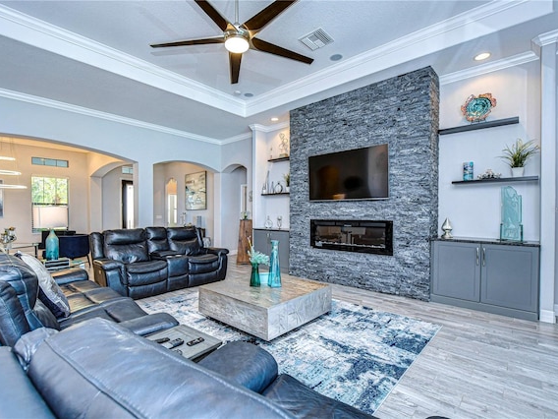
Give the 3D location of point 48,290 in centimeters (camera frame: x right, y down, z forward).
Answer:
(-165, 58, 198)

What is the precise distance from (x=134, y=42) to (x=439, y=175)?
470 cm

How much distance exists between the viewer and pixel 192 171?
9.15 meters

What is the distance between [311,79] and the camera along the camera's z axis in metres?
4.67

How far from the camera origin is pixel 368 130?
455 cm

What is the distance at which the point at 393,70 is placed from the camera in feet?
13.2

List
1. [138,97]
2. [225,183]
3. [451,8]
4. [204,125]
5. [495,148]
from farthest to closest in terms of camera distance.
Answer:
[225,183]
[204,125]
[138,97]
[495,148]
[451,8]

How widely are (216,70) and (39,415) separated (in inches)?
184

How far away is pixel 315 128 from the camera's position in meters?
5.21

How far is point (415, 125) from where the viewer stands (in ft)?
13.5

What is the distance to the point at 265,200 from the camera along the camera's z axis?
21.8 feet

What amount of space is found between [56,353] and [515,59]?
210 inches

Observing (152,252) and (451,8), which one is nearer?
(451,8)

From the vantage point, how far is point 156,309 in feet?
11.7

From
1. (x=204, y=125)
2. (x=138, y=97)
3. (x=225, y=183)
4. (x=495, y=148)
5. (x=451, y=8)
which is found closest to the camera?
(x=451, y=8)

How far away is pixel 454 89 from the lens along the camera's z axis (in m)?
4.30

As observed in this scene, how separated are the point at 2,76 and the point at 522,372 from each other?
6832 mm

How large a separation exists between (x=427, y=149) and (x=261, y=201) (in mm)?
3621

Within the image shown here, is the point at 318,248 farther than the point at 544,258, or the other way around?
the point at 318,248

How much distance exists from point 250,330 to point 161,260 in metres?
2.24

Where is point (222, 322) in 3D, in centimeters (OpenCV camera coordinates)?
(-61, 121, 304)

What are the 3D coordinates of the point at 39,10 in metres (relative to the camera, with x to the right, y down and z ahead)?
(-2.63, -2.19, 3.05)

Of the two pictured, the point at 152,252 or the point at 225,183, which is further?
the point at 225,183
